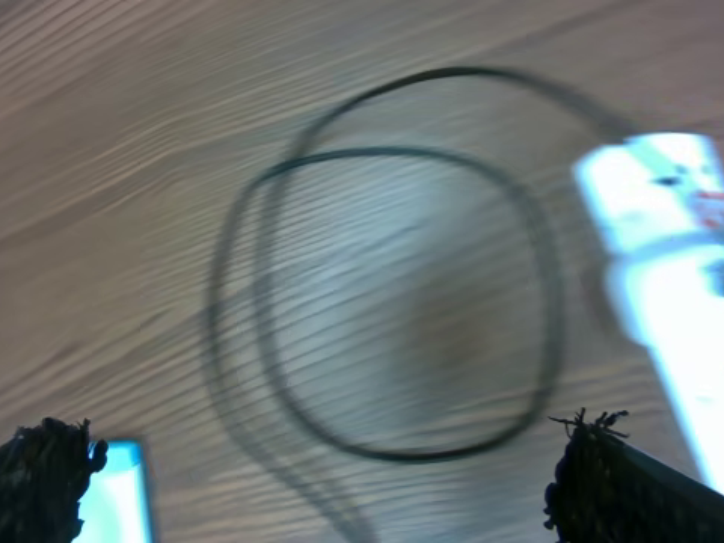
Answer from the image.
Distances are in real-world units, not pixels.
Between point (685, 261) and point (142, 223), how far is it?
327 millimeters
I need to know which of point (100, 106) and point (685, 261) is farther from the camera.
point (100, 106)
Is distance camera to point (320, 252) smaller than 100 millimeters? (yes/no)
no
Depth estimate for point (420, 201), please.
318 millimeters
